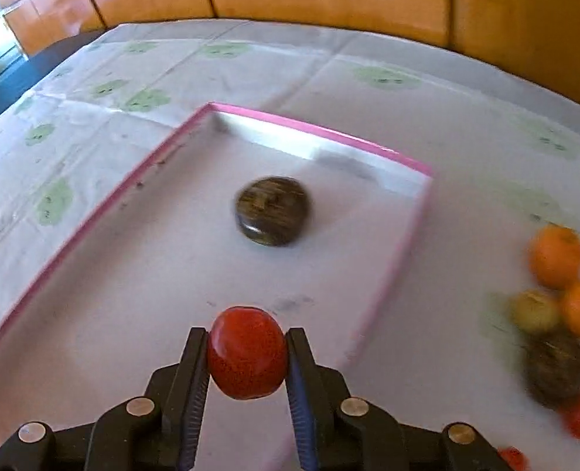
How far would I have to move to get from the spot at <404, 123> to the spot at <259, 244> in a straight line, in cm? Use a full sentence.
The spot at <404, 123> and the spot at <259, 244> sit about 16.4 centimetres from each other.

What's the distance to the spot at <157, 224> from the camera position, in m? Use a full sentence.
The distance between the lens and the spot at <157, 224> is 0.246 metres.

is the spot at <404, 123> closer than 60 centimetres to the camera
Yep

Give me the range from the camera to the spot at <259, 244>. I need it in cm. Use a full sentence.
The spot at <259, 244> is at a depth of 22.6 centimetres.

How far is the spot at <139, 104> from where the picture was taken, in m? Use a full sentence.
From the lens, the spot at <139, 104> is about 0.362 metres away.

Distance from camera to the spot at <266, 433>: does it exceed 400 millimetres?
Nope

